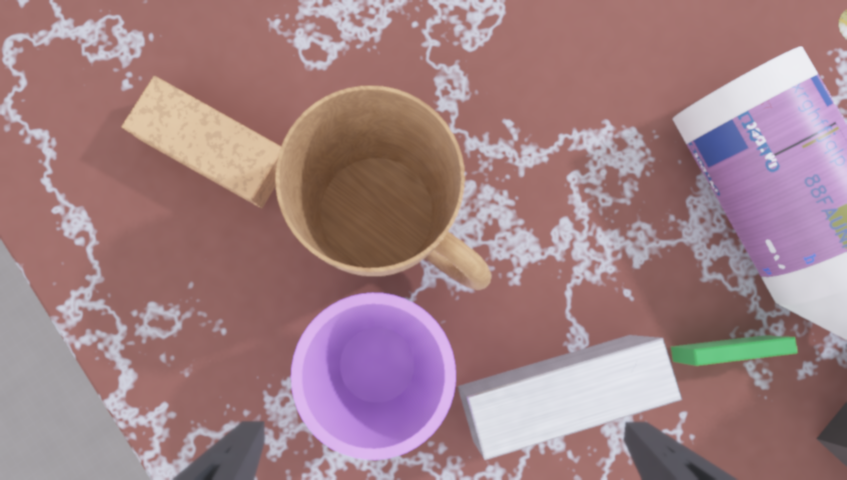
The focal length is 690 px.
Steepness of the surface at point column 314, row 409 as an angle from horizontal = 83 degrees
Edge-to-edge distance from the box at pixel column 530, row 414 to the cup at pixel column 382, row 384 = 0.4 inches
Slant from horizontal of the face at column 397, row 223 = 0 degrees
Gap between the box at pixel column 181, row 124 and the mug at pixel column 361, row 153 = 0.8 inches
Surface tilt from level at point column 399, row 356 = 0 degrees
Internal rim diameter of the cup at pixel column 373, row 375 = 2.4 inches
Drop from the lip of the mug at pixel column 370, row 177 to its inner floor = 3.7 inches
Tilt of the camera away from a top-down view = 7 degrees
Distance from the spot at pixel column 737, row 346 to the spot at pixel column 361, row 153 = 8.3 inches
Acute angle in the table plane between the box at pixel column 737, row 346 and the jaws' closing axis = 7 degrees
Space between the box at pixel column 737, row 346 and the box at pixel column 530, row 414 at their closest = 0.7 inches
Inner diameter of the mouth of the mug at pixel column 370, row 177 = 2.8 inches
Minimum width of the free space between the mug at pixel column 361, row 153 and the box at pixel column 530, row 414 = 1.8 inches
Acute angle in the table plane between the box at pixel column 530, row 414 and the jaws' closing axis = 16 degrees
